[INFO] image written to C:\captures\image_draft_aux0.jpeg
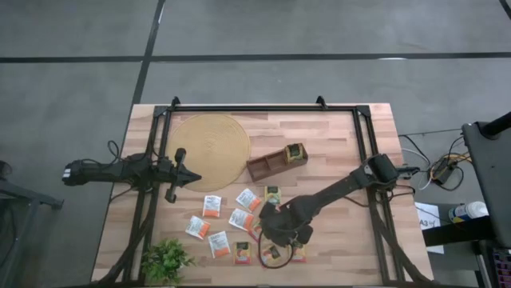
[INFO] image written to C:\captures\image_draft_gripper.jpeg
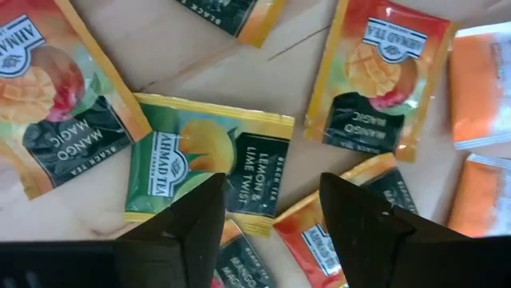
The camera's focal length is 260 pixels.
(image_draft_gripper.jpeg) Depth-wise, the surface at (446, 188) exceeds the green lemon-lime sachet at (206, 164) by 3 centimeters.
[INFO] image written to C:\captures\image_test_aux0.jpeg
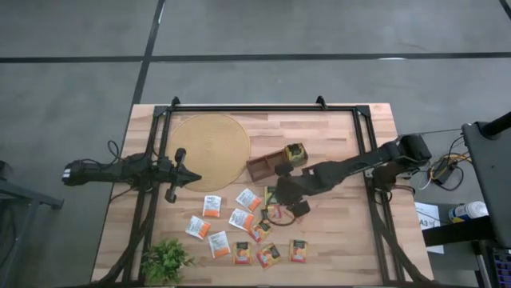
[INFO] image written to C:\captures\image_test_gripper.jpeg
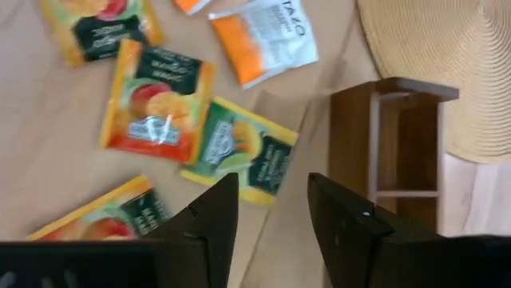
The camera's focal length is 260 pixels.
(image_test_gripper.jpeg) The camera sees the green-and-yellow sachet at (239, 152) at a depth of 20 centimeters.
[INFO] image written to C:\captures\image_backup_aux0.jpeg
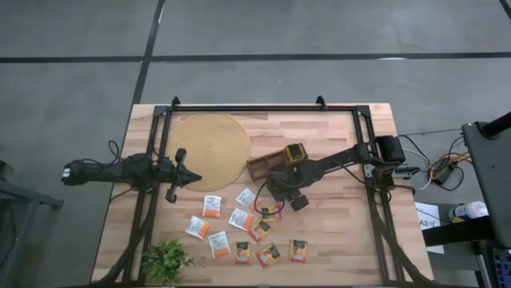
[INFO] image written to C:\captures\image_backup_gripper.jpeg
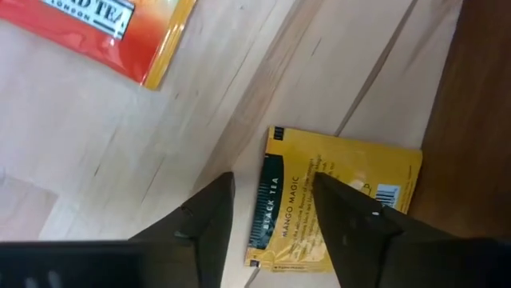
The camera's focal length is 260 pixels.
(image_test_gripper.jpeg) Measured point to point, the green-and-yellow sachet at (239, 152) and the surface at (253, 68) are 7 centimeters apart.
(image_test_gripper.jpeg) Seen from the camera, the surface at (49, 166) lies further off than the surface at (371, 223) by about 10 centimeters.
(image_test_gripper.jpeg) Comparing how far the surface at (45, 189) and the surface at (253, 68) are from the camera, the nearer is the surface at (45, 189).
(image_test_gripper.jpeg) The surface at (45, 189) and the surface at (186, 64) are 12 centimeters apart.
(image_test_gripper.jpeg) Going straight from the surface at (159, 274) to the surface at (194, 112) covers 16 centimeters.
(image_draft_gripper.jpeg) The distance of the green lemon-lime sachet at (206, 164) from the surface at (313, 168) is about 6 centimeters.
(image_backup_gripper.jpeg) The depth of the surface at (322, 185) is 10 centimeters.
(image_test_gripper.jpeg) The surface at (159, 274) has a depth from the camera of 4 centimeters.
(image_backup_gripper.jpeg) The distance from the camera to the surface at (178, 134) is 10 centimeters.
